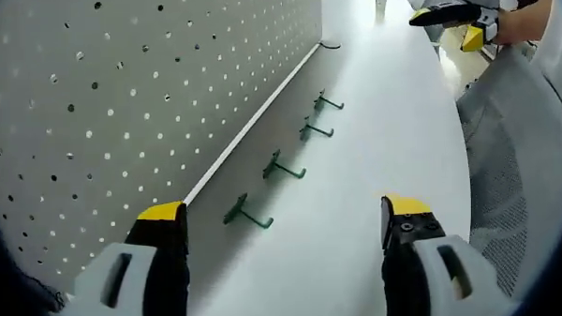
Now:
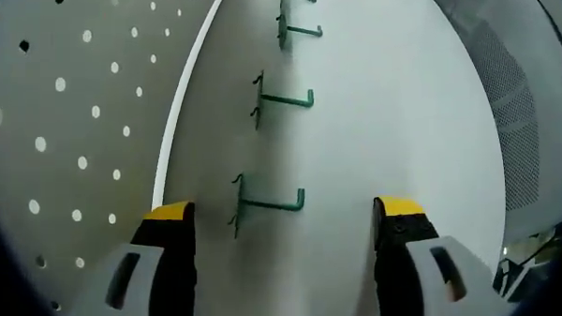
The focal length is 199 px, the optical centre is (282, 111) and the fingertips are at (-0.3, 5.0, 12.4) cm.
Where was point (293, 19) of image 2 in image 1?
[315, 120]
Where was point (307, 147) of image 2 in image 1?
[287, 199]
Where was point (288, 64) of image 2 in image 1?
[300, 149]
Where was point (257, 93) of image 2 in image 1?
[272, 160]
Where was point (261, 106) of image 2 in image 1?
[271, 169]
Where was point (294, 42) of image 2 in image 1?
[310, 136]
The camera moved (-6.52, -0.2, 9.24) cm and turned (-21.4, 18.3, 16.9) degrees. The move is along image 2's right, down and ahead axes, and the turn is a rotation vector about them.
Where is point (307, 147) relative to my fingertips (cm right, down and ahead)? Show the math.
In image 1: (287, 199)
Lens distortion: small
Without the rotation = (287, 199) rotated by (21.4, -18.3, -16.9) degrees = (238, 125)
Disparity in x = 238 - 307 = -69 px
Pixels from centre = 238 - 282 = -44 px
Depth = (focal length × move right - pixels from centre × move ahead) / disparity = (199 × (-6.52) - (-44) × 9.24) / (-69) = (-1297.48 - (-406.56)) / (-69) = -890.92 / (-69) = 12.9 cm
Right of the camera = (x - centre x) × depth / focal length = (307 - 282) × 12.9 / 199 = 1.6 cm
Down from the camera = (y - centre y) × depth / focal length = (147 - 111) × 12.9 / 199 = 2.3 cm
From the fingertips = (right, down, depth) - fingertips = (1.6, 2.3, 12.9) - (-0.3, 5.0, 12.4) = (1.9, -2.7, 0.5) cm
Between the fingers? no
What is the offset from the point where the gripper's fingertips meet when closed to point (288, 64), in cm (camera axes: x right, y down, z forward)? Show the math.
In image 1: (300, 149)
Lens distortion: small
Without the rotation = (300, 149) rotated by (21.4, -18.3, -16.9) degrees = (235, 77)
Disparity in x = 235 - 288 = -53 px
Pixels from centre = 235 - 282 = -47 px
Depth = (focal length × move right - pixels from centre × move ahead) / disparity = (199 × (-6.52) - (-47) × 9.24) / (-53) = (-1297.48 - (-434.28)) / (-53) = -863.2 / (-53) = 16.3 cm
Right of the camera = (x - centre x) × depth / focal length = (288 - 282) × 16.3 / 199 = 0.5 cm
Down from the camera = (y - centre y) × depth / focal length = (64 - 111) × 16.3 / 199 = -3.8 cm
From the fingertips = (right, down, depth) - fingertips = (0.5, -3.8, 16.3) - (-0.3, 5.0, 12.4) = (0.8, -8.8, 3.9) cm
Between the fingers? no
